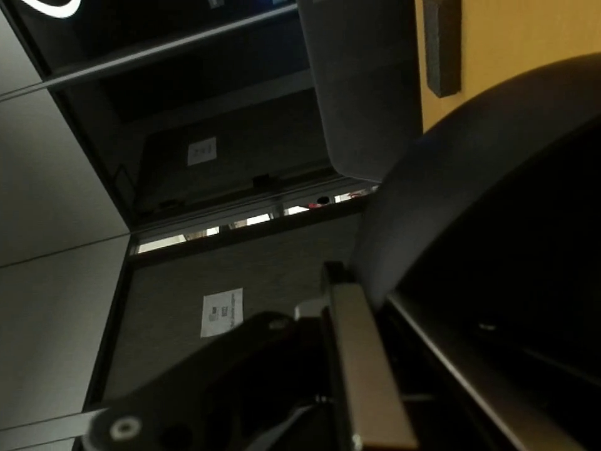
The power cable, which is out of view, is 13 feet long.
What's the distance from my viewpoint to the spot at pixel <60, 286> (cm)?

270

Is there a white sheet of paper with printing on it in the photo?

Yes, there is.

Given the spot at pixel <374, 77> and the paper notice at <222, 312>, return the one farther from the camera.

paper notice at <222, 312>

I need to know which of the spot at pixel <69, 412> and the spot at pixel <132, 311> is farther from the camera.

spot at pixel <132, 311>

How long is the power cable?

The power cable is 13 feet long.

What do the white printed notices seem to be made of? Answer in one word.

Paper

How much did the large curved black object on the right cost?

Can't tell from the photo.

